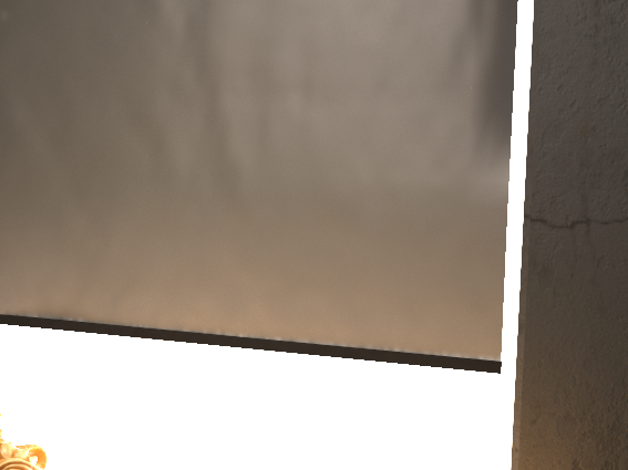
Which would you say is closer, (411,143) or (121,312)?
(411,143)

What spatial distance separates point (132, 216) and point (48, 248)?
0.29 m

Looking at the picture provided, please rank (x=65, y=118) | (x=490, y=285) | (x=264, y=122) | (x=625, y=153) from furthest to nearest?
(x=65, y=118) → (x=264, y=122) → (x=490, y=285) → (x=625, y=153)

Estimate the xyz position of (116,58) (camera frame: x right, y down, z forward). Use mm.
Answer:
(-560, -504, 2760)

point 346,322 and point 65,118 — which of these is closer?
point 346,322

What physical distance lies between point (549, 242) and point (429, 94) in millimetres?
537

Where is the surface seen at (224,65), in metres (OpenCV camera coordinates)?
(-0.24, -0.46, 2.64)

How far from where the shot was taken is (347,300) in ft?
8.18

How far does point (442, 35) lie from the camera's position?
2432 mm

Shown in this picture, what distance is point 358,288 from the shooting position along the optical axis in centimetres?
248

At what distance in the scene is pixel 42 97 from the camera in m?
2.83

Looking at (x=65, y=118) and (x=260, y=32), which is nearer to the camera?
(x=260, y=32)

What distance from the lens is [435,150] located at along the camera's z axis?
2.42m

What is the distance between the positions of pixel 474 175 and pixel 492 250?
7.4 inches

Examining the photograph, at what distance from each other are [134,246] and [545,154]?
1.18 m

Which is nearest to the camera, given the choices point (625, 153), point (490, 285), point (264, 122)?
point (625, 153)

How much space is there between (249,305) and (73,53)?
910mm

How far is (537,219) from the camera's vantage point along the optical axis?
2.12m

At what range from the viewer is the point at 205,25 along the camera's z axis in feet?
8.74

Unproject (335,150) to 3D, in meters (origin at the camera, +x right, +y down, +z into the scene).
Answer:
(0.05, -0.22, 2.51)

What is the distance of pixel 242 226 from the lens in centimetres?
260

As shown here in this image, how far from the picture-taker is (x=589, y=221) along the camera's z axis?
2083mm

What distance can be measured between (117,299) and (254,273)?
43 cm
